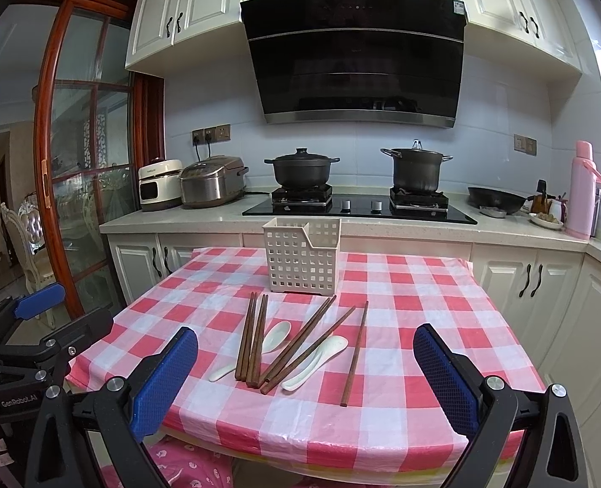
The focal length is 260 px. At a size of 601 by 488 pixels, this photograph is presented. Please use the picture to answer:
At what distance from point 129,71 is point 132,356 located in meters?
1.69

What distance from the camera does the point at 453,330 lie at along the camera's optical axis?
0.38 meters

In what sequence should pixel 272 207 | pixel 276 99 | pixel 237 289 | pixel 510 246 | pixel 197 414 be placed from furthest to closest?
pixel 276 99 → pixel 272 207 → pixel 510 246 → pixel 237 289 → pixel 197 414

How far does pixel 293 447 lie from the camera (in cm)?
22.5

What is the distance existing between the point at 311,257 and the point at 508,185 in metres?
1.29

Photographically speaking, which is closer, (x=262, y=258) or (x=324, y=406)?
(x=324, y=406)

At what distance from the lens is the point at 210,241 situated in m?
0.87

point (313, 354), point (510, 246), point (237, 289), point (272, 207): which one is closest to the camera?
point (313, 354)

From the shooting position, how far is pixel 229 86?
4.026 ft

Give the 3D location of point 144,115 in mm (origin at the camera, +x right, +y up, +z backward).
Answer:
(-991, 832, -1291)

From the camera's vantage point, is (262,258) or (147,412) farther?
(262,258)

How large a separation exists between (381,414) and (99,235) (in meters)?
1.55

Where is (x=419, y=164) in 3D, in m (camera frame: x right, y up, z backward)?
(0.430, 0.294, -0.843)

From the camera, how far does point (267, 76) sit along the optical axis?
0.99m

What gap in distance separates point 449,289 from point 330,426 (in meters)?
0.43

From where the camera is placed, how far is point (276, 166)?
98.7 cm

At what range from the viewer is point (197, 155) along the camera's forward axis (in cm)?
140.3

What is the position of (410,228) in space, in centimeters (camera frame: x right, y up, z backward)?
(31.4, 4.6, -69.6)

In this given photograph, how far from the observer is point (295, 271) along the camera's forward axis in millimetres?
530

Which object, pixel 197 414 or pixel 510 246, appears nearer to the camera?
pixel 197 414

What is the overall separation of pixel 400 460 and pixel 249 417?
18.6 centimetres

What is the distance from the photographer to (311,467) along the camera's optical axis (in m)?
0.23

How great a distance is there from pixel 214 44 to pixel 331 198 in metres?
0.98
